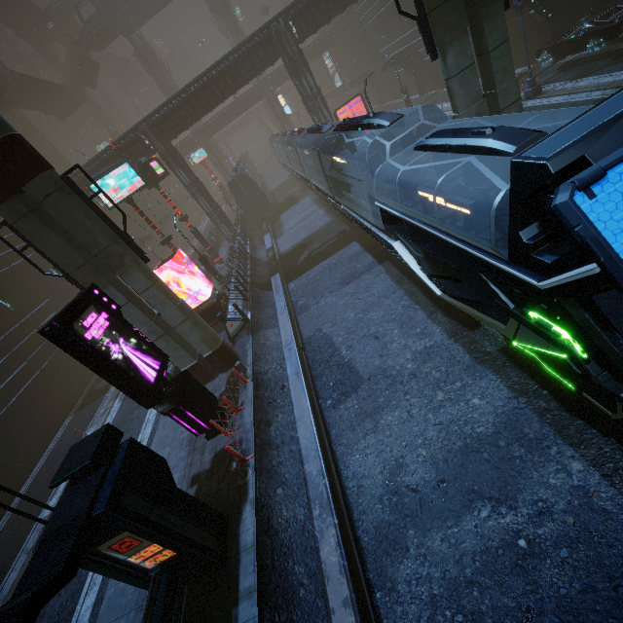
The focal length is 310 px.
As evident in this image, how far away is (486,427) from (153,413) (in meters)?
13.7

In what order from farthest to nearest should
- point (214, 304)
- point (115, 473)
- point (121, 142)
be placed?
point (121, 142)
point (214, 304)
point (115, 473)

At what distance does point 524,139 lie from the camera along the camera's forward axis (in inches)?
192

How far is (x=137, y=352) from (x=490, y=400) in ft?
32.9

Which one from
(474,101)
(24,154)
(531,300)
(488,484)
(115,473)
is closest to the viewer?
(531,300)

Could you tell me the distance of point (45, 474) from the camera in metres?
15.9

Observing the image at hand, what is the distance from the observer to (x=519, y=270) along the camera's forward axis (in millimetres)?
4496

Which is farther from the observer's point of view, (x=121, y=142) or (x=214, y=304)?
(x=121, y=142)

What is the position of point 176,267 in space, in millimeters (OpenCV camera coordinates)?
(-16799, -5519, 38812)

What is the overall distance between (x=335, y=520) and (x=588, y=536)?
4.64 m

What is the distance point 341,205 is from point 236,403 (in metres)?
11.1

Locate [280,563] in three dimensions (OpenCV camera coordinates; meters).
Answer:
(-0.71, 5.80, 7.18)

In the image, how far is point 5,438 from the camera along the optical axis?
55.4 feet

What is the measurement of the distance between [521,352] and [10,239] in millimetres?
33350

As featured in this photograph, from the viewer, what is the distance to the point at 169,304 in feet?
38.8

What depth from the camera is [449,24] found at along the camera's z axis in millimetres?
9172

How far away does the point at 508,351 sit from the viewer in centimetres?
860

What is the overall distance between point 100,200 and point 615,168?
66.7 feet

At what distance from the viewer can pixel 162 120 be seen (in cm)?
2577

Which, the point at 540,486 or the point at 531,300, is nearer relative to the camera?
the point at 531,300

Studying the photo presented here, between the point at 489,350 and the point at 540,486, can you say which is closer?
the point at 540,486

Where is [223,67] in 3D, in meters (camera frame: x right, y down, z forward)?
(-7.00, -19.37, 24.75)

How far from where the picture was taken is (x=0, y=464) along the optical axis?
1620cm
